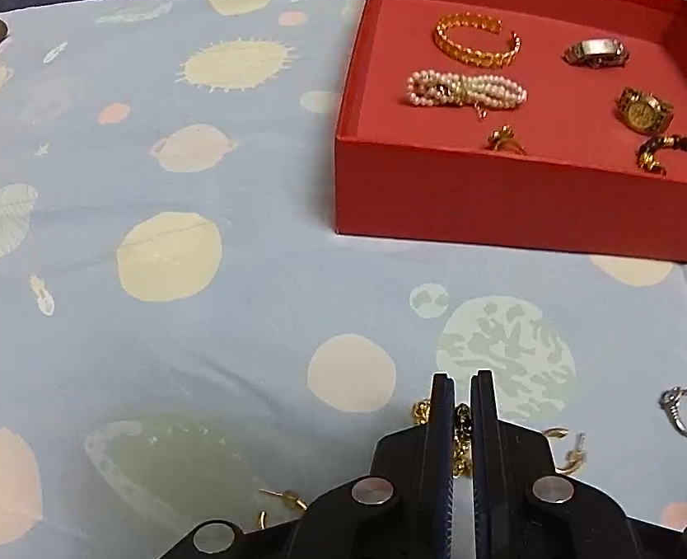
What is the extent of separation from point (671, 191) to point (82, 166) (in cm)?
26.3

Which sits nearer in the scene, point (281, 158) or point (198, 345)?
point (198, 345)

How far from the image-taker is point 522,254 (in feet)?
0.652

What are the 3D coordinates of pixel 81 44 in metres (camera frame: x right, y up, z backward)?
(-0.193, 0.156, -0.296)

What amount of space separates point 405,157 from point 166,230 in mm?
104

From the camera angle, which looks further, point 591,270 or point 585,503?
point 591,270

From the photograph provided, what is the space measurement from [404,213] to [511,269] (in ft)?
0.158

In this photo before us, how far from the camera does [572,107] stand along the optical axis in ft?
0.859

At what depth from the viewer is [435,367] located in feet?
0.561

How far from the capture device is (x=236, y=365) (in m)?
0.170

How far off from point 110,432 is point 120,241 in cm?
8.1

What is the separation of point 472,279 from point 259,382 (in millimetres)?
89

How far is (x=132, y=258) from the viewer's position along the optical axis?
7.69 inches

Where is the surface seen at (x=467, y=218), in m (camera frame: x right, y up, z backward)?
(0.047, 0.023, -0.188)

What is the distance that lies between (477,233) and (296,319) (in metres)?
0.078

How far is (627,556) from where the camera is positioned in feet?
0.183

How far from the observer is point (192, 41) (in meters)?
0.292

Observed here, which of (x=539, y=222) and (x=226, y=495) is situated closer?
(x=226, y=495)

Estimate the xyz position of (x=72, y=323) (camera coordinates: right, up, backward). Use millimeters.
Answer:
(-107, -17, -178)

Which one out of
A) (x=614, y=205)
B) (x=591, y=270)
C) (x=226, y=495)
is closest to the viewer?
(x=226, y=495)

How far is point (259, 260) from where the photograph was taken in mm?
196

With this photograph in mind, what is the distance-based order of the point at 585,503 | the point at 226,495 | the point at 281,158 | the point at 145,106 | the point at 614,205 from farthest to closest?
the point at 145,106
the point at 281,158
the point at 614,205
the point at 226,495
the point at 585,503

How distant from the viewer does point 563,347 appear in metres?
0.175
